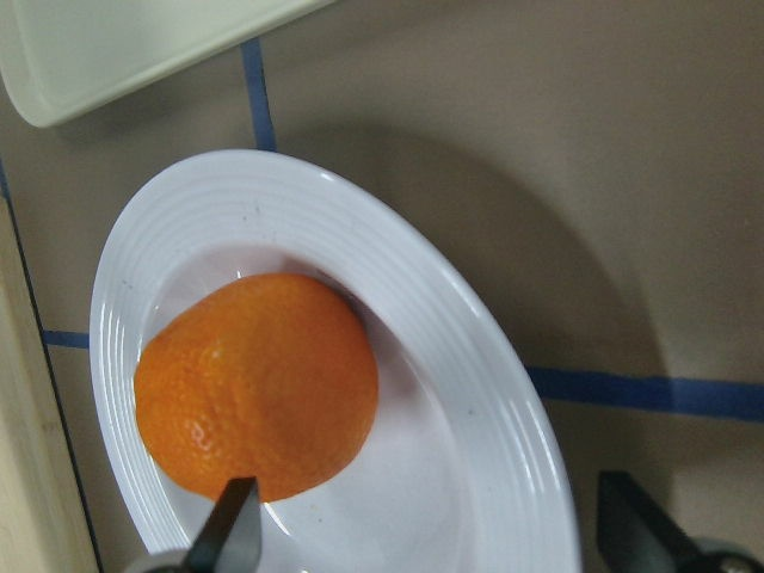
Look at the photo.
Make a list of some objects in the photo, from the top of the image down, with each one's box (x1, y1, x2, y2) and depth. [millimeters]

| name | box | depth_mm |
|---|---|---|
| white tray | [0, 0, 332, 127] | 268 |
| white plate | [91, 150, 580, 573] | 164 |
| orange fruit | [134, 273, 378, 501] | 153 |

